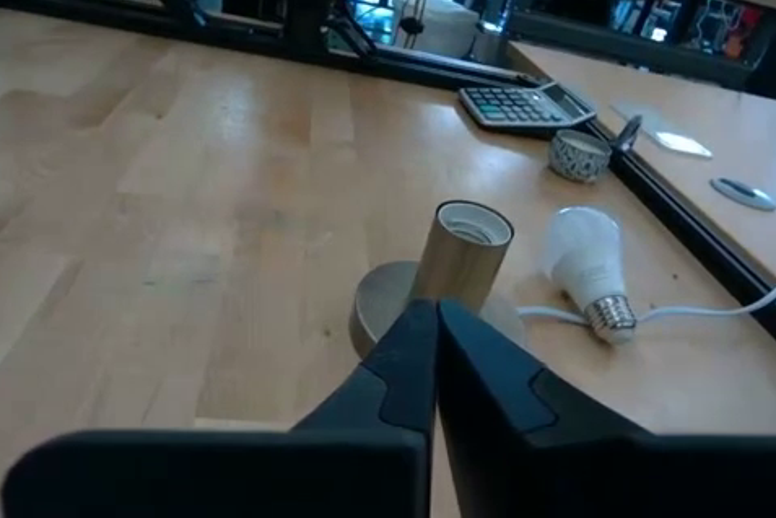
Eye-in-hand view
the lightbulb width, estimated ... 4 centimetres.
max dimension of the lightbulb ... 9 centimetres.
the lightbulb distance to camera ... 35 centimetres.
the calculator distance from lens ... 64 centimetres.
